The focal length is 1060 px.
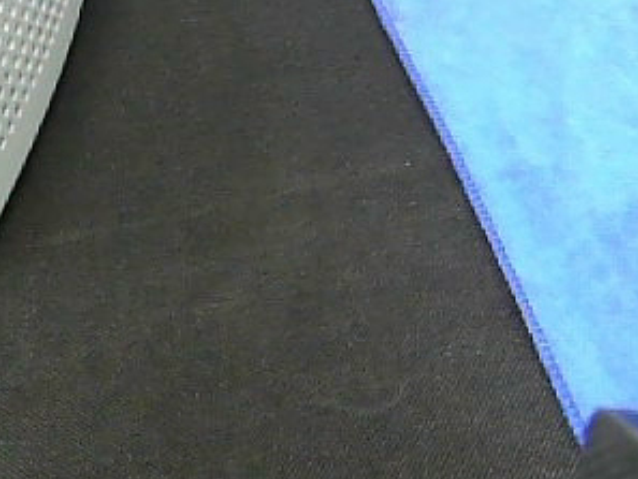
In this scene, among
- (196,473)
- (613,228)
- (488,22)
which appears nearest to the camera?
(196,473)

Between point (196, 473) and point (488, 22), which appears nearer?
point (196, 473)

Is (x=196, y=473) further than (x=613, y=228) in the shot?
No

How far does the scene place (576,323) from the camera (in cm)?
43.2

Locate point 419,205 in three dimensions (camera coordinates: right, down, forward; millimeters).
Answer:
(45, -15, 471)

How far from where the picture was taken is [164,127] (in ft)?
1.648

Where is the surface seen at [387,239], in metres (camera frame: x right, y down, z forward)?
(0.030, 0.000, 0.459)

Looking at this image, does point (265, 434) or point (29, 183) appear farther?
point (29, 183)

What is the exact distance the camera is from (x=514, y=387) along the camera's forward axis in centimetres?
41.3

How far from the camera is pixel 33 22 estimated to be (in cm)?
47.5

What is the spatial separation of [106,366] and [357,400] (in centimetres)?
10.0

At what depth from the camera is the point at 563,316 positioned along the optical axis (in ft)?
1.423

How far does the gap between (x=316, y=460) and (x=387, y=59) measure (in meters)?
0.224

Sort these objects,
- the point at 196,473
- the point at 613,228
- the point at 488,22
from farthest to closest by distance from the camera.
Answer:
the point at 488,22 > the point at 613,228 > the point at 196,473

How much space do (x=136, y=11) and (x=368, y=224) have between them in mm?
189

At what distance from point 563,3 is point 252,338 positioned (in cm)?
26.0

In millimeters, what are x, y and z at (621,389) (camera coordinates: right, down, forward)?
(115, 57, 413)

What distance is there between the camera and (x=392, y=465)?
0.392 metres

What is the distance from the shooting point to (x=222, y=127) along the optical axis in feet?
1.647

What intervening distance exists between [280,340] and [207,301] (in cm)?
3.6

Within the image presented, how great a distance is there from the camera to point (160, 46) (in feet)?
1.769

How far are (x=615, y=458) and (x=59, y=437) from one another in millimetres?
318

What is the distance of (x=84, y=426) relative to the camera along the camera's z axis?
0.400m
